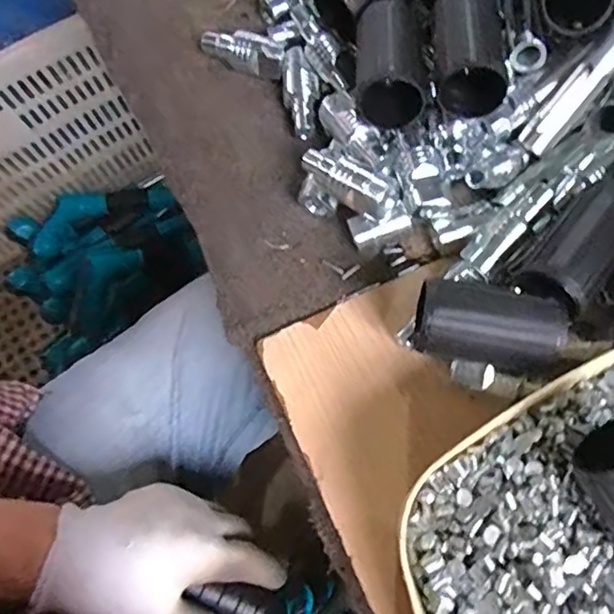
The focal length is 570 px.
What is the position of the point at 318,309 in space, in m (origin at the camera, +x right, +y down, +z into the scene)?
(0.007, 0.001, 0.297)

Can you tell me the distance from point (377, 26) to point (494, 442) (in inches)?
8.19

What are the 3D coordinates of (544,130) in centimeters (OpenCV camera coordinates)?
(12.5, -9.3, 28.7)

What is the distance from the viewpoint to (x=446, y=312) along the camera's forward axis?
9.17 inches

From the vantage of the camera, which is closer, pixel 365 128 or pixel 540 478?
pixel 540 478

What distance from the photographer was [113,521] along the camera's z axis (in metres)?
0.364

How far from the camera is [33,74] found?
2.437 feet

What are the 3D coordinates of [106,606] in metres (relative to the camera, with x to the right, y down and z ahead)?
(-0.111, 0.169, 0.335)

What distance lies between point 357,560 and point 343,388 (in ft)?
0.255

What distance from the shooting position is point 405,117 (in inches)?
11.08

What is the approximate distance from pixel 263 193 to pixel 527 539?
0.715ft

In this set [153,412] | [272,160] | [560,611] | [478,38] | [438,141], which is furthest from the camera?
[153,412]

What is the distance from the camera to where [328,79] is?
0.320 meters

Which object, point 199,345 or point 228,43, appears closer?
point 228,43

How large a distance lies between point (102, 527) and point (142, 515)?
2.3cm

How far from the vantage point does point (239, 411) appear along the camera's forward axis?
1.529ft

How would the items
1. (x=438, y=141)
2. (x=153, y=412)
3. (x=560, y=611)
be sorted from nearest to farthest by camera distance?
(x=560, y=611), (x=438, y=141), (x=153, y=412)

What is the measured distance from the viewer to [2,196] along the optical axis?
0.888 metres

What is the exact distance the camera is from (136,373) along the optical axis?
1.463ft

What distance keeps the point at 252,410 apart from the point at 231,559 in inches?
5.29

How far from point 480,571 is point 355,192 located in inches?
6.91

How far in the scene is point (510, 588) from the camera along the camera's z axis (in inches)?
8.00

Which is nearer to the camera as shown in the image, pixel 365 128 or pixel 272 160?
pixel 365 128
